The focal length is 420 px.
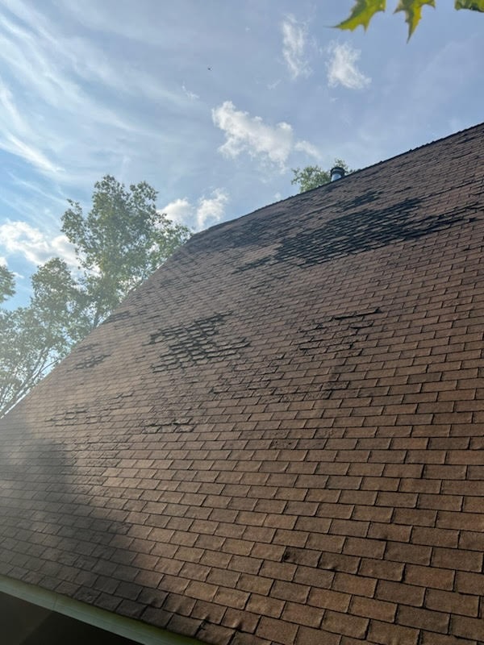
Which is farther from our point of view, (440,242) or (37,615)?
(440,242)

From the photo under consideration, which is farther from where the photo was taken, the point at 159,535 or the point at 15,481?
the point at 15,481

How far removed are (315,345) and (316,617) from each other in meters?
2.91

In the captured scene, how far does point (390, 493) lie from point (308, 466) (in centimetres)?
75

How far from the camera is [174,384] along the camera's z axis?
584 cm

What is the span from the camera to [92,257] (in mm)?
31875

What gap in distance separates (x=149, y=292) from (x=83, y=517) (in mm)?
6105

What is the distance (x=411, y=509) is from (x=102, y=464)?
3567mm

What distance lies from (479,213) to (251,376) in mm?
3727

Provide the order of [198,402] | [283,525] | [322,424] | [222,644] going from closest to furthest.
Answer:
[222,644]
[283,525]
[322,424]
[198,402]

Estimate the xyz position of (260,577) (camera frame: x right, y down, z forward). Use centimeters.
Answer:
(13, 174, 289)

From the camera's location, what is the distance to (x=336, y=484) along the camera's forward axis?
3.25 meters

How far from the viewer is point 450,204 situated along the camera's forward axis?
6.24m

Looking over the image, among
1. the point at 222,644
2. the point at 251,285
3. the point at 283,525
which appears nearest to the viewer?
the point at 222,644

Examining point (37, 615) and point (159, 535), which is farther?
point (37, 615)

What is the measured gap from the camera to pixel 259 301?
676cm

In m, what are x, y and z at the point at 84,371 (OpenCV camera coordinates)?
(-2.90, 0.90, 7.77)

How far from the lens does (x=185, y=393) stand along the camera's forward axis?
5.48m

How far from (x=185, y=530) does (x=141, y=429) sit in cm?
187

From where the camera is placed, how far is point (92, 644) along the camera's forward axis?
373cm

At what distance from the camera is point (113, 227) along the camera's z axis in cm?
3200

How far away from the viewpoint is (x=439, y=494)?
2.77 meters

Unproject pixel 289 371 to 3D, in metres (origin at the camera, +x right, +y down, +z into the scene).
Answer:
(0.54, 0.55, 4.79)
